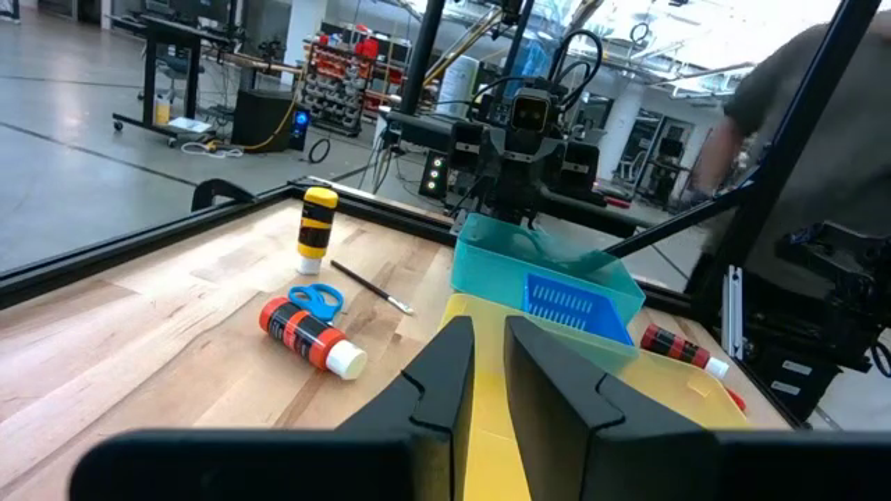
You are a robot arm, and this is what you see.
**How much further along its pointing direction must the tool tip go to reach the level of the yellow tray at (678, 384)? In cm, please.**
25.4 cm

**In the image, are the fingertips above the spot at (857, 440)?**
yes

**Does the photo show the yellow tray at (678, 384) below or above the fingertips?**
below

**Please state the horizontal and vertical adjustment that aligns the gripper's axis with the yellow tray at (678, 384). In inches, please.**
right by 7.9 in, then down by 7.9 in

